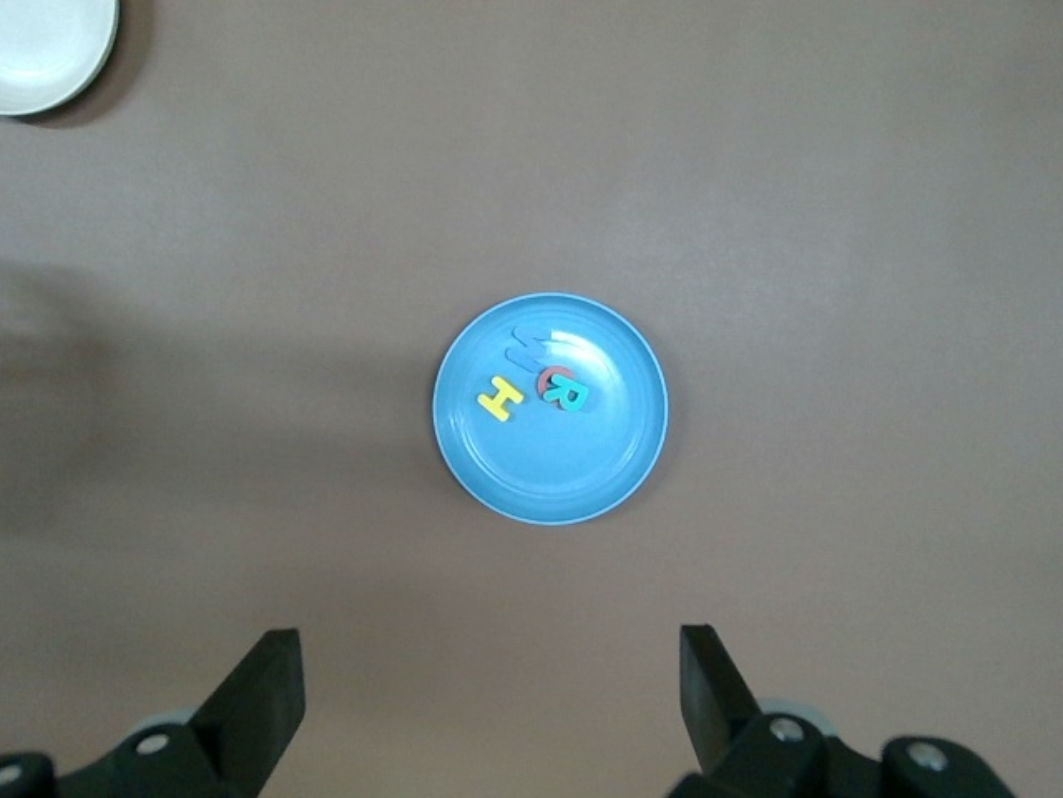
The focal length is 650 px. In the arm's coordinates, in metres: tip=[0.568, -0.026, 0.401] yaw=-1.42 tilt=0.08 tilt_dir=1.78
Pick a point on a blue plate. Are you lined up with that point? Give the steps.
Blue plate: at (552, 394)
Where the gripper would land: (556, 414)
Offset right in the image ≈ -0.003 m
Offset up in the image ≈ 0.019 m
Image right, in the arm's axes = (cos(yaw), sin(yaw)) = (cos(-1.42), sin(-1.42)) = (0.150, -0.989)
Image up, in the arm's axes = (-sin(yaw), cos(yaw)) = (0.989, 0.150)
Move = offset right * image right + offset up * image up = -0.003 * (0.150, -0.989) + 0.019 * (0.989, 0.150) = (0.018, 0.006) m
New position = tip + move = (0.568, -0.026) + (0.018, 0.006) = (0.586, -0.020) m
Length of the move = sqrt(0.018^2 + 0.006^2) = 0.019 m
Lined up (within 0.02 m)? 0.019 < 0.02, so yes
